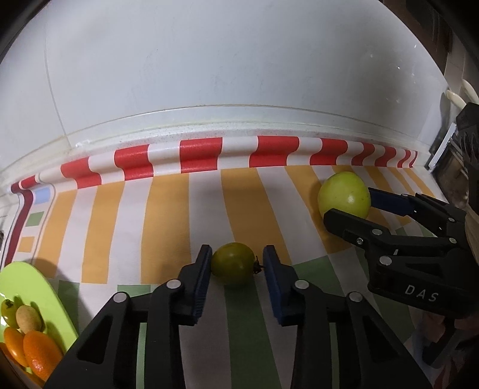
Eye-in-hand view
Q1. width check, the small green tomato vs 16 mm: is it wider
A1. yes

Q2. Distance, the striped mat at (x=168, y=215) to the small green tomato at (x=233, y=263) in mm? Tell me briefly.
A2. About 74 mm apart.

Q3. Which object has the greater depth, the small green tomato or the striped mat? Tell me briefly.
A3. The striped mat is deeper.

